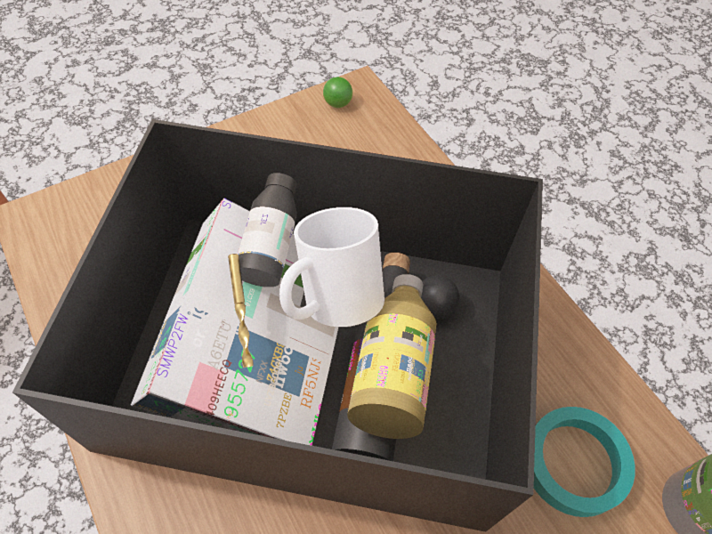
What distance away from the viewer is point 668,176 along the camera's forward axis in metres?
1.925

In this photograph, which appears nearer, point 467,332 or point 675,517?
point 675,517

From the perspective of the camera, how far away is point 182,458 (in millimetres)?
556

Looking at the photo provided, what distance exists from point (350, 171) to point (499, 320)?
23.6cm

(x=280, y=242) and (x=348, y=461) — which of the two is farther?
(x=280, y=242)

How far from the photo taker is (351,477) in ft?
1.618

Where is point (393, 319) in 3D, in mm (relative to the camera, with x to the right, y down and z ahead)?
(35, 48, 553)

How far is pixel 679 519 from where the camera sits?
569mm

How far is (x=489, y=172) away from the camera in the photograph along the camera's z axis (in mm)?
594

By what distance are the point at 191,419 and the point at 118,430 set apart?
0.066 metres

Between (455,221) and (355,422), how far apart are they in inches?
9.95

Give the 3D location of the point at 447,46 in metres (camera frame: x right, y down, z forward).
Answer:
(0.338, -0.815, 2.239)

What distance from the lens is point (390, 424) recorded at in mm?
528

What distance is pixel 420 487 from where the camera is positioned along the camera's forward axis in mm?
478

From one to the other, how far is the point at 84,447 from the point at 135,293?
0.161 meters

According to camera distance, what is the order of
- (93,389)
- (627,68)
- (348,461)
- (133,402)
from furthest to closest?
(627,68) → (93,389) → (133,402) → (348,461)

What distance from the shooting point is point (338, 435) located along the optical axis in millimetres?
575
